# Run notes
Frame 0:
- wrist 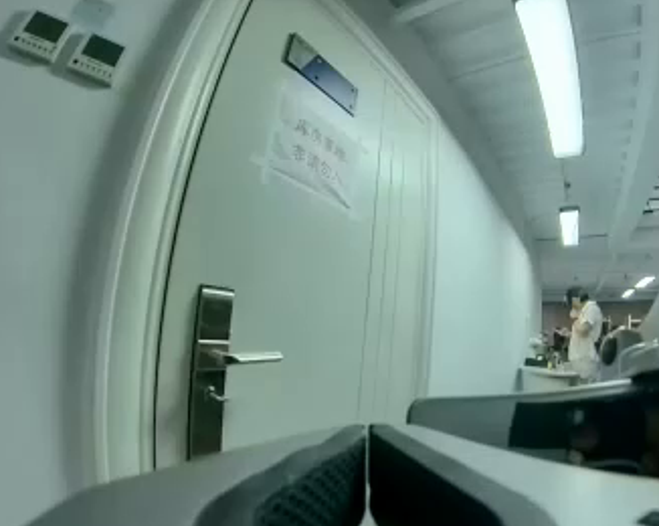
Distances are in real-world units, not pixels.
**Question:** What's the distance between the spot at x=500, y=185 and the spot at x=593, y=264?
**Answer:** 236 cm

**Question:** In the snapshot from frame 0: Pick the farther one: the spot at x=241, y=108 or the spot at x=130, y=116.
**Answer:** The spot at x=241, y=108

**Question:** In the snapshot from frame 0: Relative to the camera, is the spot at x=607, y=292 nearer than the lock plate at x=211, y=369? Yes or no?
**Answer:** No

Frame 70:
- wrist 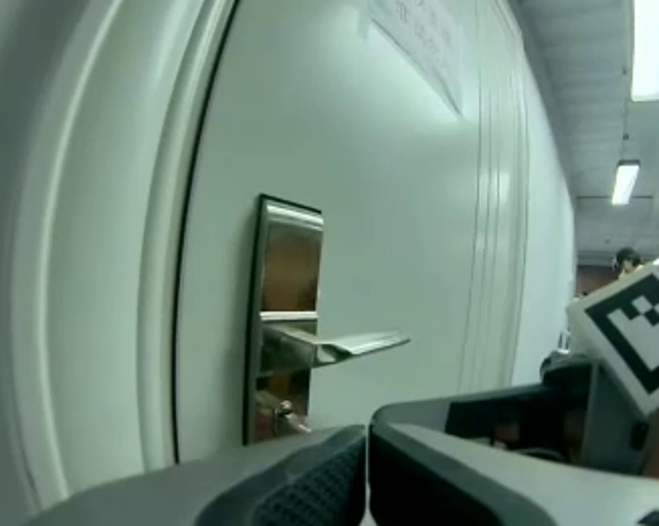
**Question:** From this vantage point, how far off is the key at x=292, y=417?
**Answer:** 28 cm

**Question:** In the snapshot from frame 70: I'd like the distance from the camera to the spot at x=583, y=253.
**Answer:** 331 cm

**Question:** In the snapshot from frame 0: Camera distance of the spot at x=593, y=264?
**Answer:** 324 cm

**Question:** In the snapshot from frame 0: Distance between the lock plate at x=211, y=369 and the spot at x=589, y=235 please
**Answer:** 458 cm

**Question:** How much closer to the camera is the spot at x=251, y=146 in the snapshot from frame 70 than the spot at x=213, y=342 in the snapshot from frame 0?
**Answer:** 29 cm

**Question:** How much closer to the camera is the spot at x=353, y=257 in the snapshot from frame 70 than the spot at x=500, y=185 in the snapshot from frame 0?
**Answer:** 200 cm

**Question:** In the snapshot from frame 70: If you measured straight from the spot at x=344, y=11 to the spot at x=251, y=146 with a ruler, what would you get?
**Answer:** 24 cm

